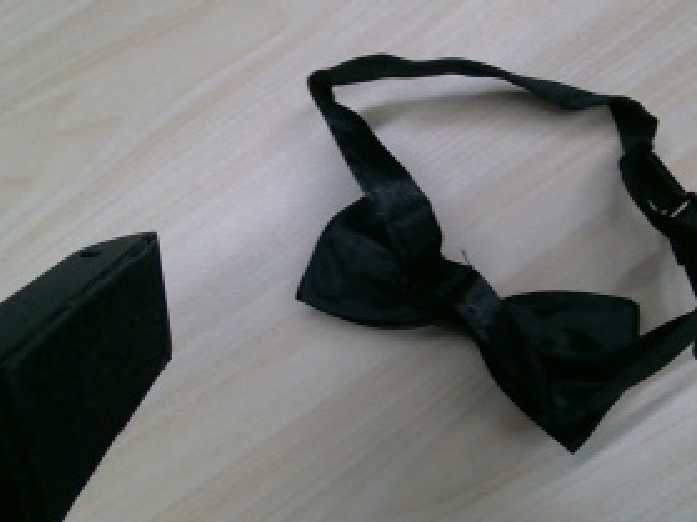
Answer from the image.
Camera-to-spot at (x=375, y=450) range, in cm? Digits only.
Answer: 16.9
Camera-to-spot at (x=233, y=213) range, in cm? Digits only.
Answer: 19.5
Camera-to-spot at (x=123, y=51) range, in cm? Digits only.
Answer: 21.9
Camera-to-spot at (x=53, y=290) range, in cm? Digits only.
Answer: 7.6
Camera-to-spot at (x=475, y=81) range, in cm? Digits only.
Answer: 18.8
Camera-to-spot at (x=81, y=520) range, in cm? Digits only.
Answer: 18.2
Please tell me the depth of the spot at (x=603, y=320) as seen from the camera. Measure in cm. Digits only.
Answer: 15.7
Please compute the straight-line distance between the spot at (x=53, y=290) and the spot at (x=123, y=51). Measure in cm. Digits only.
Answer: 17.4
